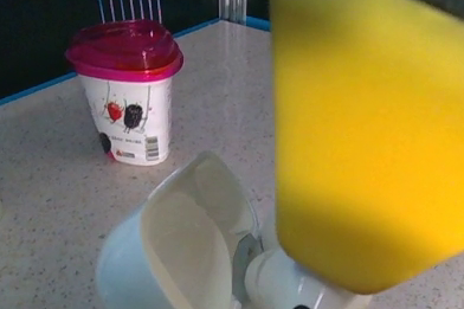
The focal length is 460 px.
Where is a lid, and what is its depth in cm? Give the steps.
Pixel: (135, 51)
Edges: (66, 50), (180, 50)
Apparent size = 180 - 66 = 114 px
Actual size ≈ 9.2 cm
Distance = focal length · actual size / apparent size = 460 · 9.2 / 114 = 37.1 cm
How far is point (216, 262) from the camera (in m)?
0.071
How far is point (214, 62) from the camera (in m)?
0.648
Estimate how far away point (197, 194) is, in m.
0.082
